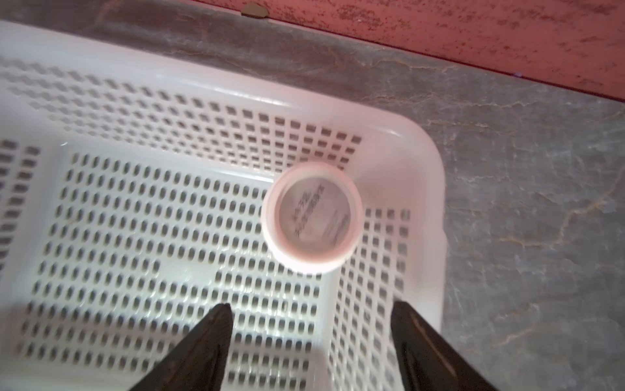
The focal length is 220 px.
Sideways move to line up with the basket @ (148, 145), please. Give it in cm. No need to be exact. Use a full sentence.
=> The lateral move that lines the hand up with the basket @ (148, 145) is 15 cm to the left.
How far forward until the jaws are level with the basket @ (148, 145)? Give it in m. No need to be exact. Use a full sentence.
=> The basket @ (148, 145) lies ahead of the gripper tips, along the gripper axis, by 0.13 m.
